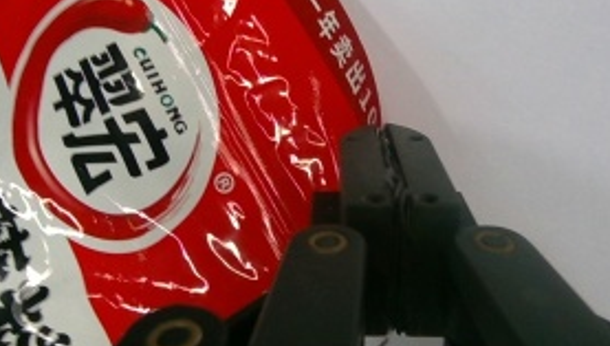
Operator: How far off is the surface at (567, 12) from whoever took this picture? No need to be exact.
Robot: It's roughly 12 centimetres from the lens.
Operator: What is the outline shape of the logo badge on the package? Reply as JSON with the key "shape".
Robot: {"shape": "oval"}
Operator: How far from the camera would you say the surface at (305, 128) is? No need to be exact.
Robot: Depth: 12 centimetres.
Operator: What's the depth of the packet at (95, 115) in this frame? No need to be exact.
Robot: The packet at (95, 115) sits about 14 centimetres away.
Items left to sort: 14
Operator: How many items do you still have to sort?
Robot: 14 items
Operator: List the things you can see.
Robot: packet, gripper, pale surface
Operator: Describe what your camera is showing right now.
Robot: A black gripper is at the edge of a shiny red and white packet with Chinese writing, lying on a pale surface.
